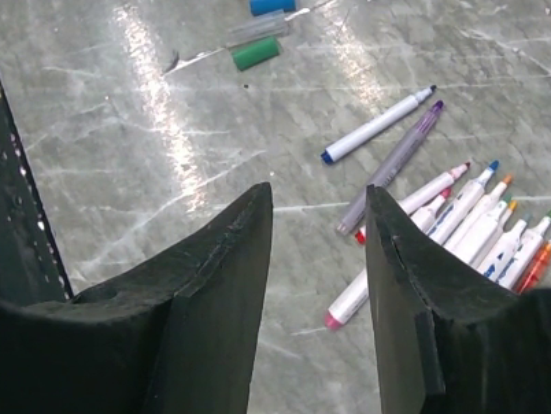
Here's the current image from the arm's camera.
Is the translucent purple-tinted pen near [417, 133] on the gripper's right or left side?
right
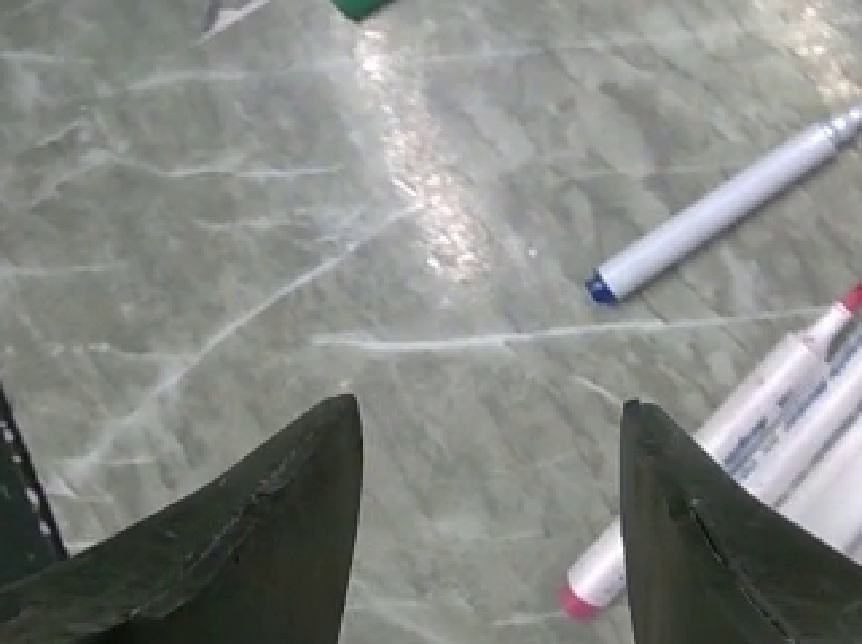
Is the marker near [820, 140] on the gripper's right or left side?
right
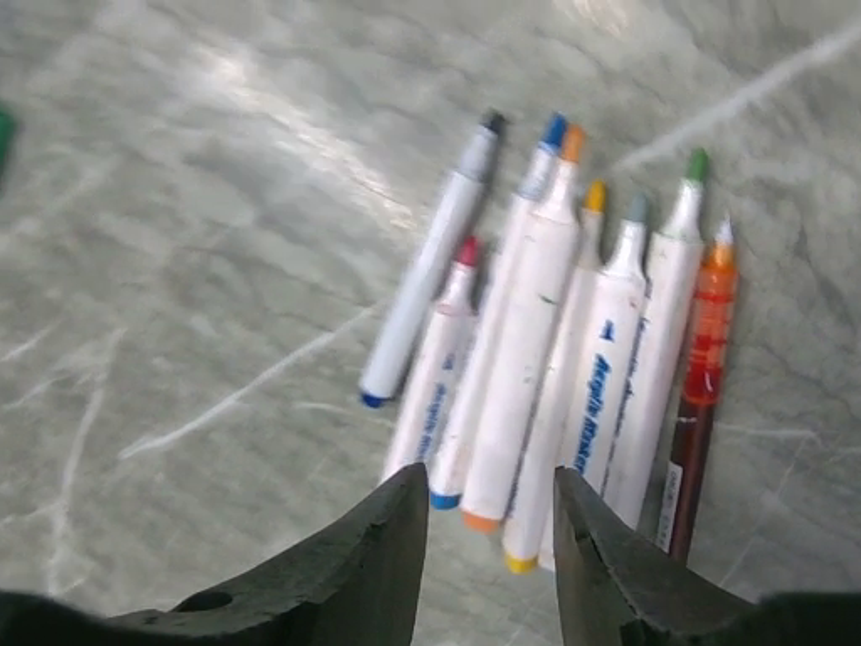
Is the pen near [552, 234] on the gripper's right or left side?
right
